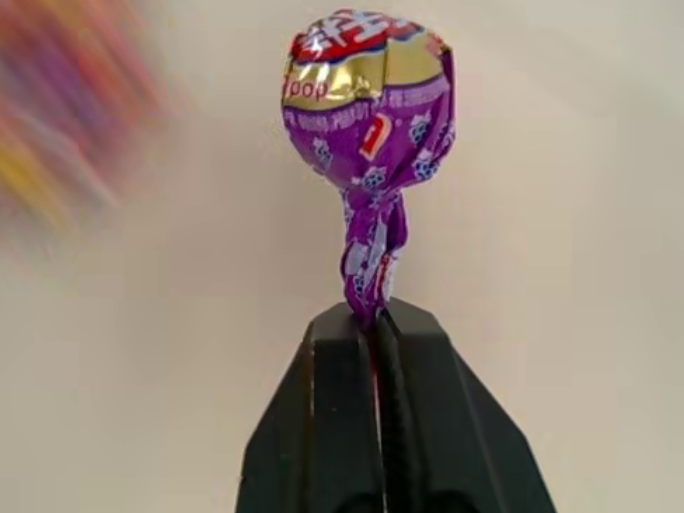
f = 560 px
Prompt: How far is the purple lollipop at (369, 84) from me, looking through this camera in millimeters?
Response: roughly 82 mm

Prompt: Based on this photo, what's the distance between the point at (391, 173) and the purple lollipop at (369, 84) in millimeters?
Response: roughly 13 mm

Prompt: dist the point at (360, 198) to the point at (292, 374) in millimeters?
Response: roughly 30 mm

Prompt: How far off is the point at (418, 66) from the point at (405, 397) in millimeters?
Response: roughly 49 mm

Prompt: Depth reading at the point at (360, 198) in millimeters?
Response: roughly 87 mm

